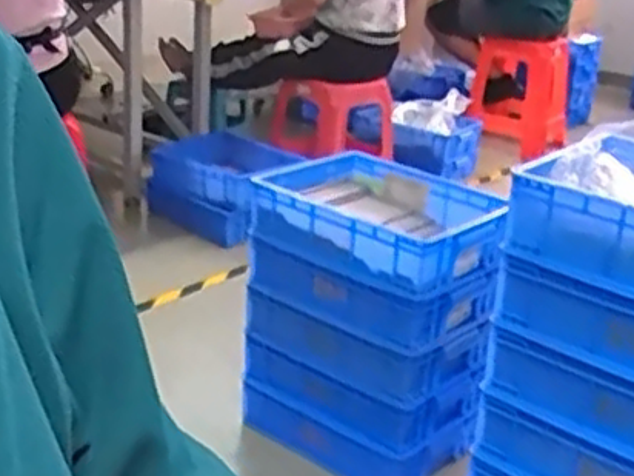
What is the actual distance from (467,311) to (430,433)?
0.774ft

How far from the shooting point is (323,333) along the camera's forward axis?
1.571 metres

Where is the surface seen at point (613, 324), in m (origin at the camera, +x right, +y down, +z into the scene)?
(0.344, 0.100, 1.050)

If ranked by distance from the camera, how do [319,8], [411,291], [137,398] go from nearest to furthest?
[137,398]
[411,291]
[319,8]

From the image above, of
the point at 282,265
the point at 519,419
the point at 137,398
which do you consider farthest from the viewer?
the point at 282,265

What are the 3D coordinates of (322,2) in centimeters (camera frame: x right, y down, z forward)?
(1.4, -62.5, 243.3)

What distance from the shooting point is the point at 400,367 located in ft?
4.862

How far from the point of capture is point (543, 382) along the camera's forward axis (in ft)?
3.733

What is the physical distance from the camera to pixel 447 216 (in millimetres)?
1631

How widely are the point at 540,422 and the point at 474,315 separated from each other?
1.331ft

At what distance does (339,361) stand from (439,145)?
4.890 ft

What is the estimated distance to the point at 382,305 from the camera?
4.828 feet

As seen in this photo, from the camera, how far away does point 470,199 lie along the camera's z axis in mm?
1598

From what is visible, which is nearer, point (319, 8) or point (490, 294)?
point (490, 294)

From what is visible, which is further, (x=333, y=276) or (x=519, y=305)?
(x=333, y=276)

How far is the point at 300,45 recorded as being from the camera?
256.0 centimetres

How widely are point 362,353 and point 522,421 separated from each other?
40.4 centimetres

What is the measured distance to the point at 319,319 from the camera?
157.2 cm

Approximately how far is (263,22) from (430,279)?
1.359m

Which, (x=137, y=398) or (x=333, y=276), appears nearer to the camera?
(x=137, y=398)

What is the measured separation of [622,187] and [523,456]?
1.213 feet

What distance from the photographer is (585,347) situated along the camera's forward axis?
1.076 meters

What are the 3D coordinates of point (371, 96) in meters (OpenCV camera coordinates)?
(0.160, -0.414, 2.674)
